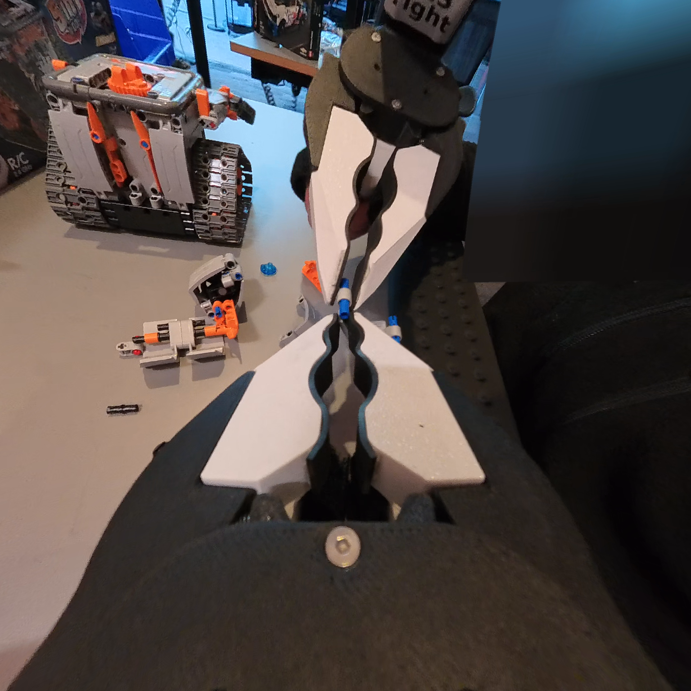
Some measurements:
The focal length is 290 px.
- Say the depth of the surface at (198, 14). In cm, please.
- I'd say 108.8 cm.
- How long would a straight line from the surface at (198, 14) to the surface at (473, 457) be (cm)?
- 172.8 cm or so.
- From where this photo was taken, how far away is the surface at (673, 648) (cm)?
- Its depth is about 14.5 cm.
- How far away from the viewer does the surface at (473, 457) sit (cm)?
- That's 6.8 cm.
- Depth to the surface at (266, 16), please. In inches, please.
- Estimated at 54.3 in.
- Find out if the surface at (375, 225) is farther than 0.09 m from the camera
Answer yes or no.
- yes
